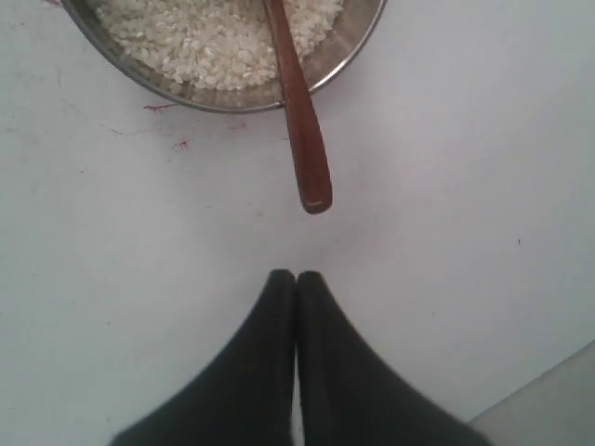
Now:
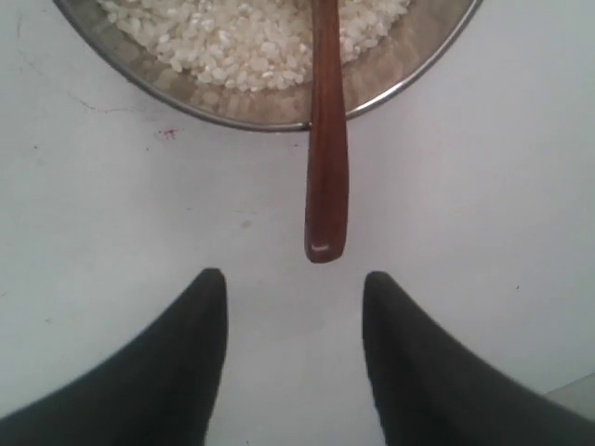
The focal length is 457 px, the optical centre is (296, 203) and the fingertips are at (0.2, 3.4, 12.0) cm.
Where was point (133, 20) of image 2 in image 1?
[142, 50]
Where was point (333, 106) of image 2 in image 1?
[296, 82]
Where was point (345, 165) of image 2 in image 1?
[316, 125]
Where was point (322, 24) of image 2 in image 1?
[275, 24]
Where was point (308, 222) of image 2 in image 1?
[298, 180]
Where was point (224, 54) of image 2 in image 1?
[211, 64]
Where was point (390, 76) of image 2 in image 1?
[339, 56]
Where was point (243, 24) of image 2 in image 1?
[221, 40]
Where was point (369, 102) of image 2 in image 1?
[328, 76]
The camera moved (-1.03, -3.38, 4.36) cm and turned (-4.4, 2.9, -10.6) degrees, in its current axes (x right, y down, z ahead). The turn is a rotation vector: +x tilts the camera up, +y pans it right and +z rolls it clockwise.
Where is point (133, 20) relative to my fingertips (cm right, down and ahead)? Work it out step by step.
Same point in image 1: (142, 50)
Lens distortion: small
Corrected for the turn = (142, 50) rotated by (4.4, -2.9, 10.6) degrees = (146, -23)
Shift in y = -23 - 20 = -43 px
Pixels from centre = -23 - 203 = -226 px
Depth = (focal length × move down - pixels from centre × move ahead) / shift = (457 × (-3.38) - (-226) × 4.36) / (-43) = (-1544.66 - (-985.36)) / (-43) = -559.3 / (-43) = 13.0 cm
Right of the camera = (x - centre x) × depth / focal length = (133 - 296) × 13.0 / 457 = -4.6 cm
Down from the camera = (y - centre y) × depth / focal length = (20 - 203) × 13.0 / 457 = -5.2 cm
Offset = (right, down, depth) - fingertips = (-4.6, -5.2, 13.0) - (0.2, 3.4, 12.0) = (-4.8, -8.6, 1.0) cm
Would the fingertips close on that exact spot? no
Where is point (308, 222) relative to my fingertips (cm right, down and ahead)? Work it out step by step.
Same point in image 1: (298, 180)
Lens distortion: small
Corrected for the turn = (298, 180) rotated by (4.4, -2.9, 10.6) degrees = (282, 143)
Shift in y = 143 - 222 = -79 px
Pixels from centre = 143 - 203 = -60 px
Depth = (focal length × move down - pixels from centre × move ahead) / shift = (457 × (-3.38) - (-60) × 4.36) / (-79) = (-1544.66 - (-261.6)) / (-79) = -1283.06 / (-79) = 16.2 cm
Right of the camera = (x - centre x) × depth / focal length = (308 - 296) × 16.2 / 457 = 0.4 cm
Down from the camera = (y - centre y) × depth / focal length = (222 - 203) × 16.2 / 457 = 0.7 cm
Offset = (right, down, depth) - fingertips = (0.4, 0.7, 16.2) - (0.2, 3.4, 12.0) = (0.2, -2.7, 4.2) cm
Would the fingertips close on that exact spot? no
